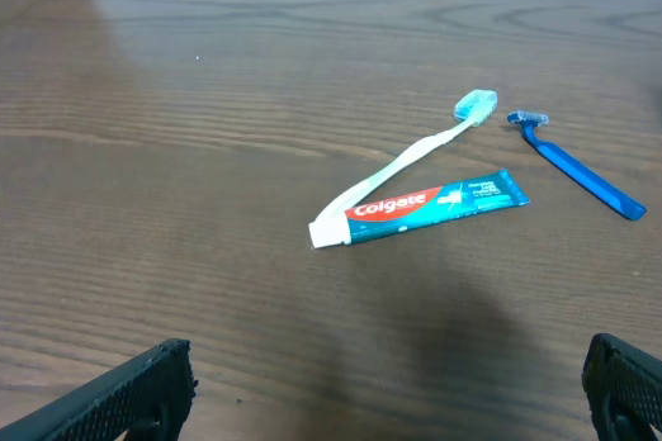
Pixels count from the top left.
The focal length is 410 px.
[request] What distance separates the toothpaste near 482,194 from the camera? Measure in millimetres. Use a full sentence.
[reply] In this image, the depth of the toothpaste near 482,194 is roughly 275 millimetres.
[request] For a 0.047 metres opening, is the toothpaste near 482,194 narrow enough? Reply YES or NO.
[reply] YES
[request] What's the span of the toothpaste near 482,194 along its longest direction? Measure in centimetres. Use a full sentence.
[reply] A ruler laid along the toothpaste near 482,194 would read about 14.2 centimetres.
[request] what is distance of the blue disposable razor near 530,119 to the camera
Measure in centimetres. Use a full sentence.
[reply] The range from the camera to the blue disposable razor near 530,119 is 32.4 centimetres.
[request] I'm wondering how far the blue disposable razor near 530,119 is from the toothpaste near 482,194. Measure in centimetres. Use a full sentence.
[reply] The distance separating the toothpaste near 482,194 and the blue disposable razor near 530,119 is roughly 9.3 centimetres.
